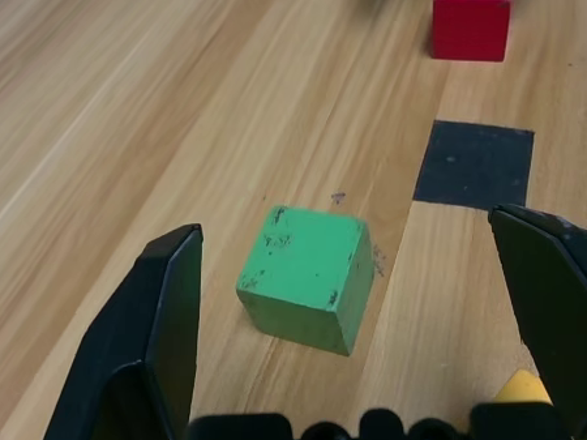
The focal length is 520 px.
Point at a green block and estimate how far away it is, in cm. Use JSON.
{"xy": [307, 274], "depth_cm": 19.0}
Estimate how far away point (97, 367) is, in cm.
7.6
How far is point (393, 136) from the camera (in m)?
0.281
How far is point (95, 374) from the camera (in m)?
0.075
